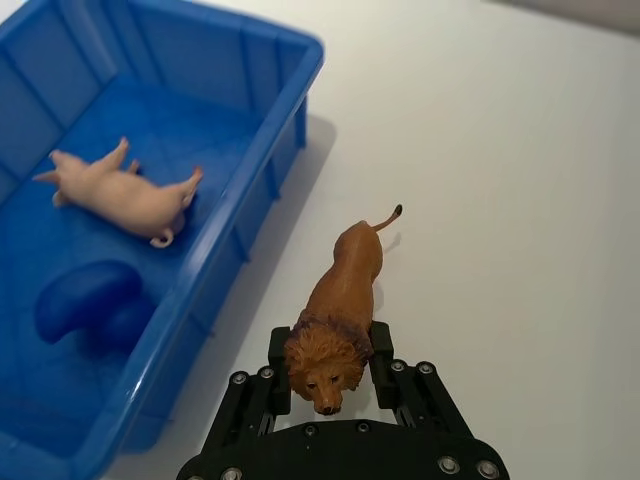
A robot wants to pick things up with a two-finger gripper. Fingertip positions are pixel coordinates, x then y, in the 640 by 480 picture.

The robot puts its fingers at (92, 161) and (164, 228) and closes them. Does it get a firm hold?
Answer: No

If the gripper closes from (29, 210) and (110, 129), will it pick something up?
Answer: No

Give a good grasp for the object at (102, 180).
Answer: [[96, 244], [157, 152]]

